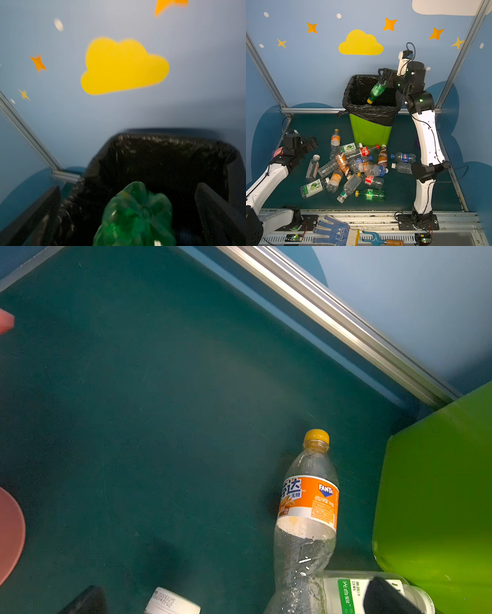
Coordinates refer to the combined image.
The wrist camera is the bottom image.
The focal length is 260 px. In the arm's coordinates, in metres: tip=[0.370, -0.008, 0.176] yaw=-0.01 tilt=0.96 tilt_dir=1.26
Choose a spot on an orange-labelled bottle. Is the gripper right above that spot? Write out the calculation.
Orange-labelled bottle: pixel (307, 505)
Where the gripper would land: (157, 581)
Gap right in the image ≈ 0.131 m
Gap up in the image ≈ 0.062 m
Image right, in the arm's axes = (cos(yaw), sin(yaw)) = (cos(-0.01), sin(-0.01)) = (1.000, -0.010)
Image up, in the arm's axes = (-sin(yaw), cos(yaw)) = (0.010, 1.000)
Move = gap right × image right + gap up × image up = 0.131 × (1.000, -0.010) + 0.062 × (0.010, 1.000) = (0.132, 0.061) m
New position = tip + move = (0.370, -0.008) + (0.132, 0.061) = (0.502, 0.053) m
Distance to move = √(0.132² + 0.061²) = 0.145 m
Lined up (within 0.02 m)? 0.145 ≥ 0.02, so no
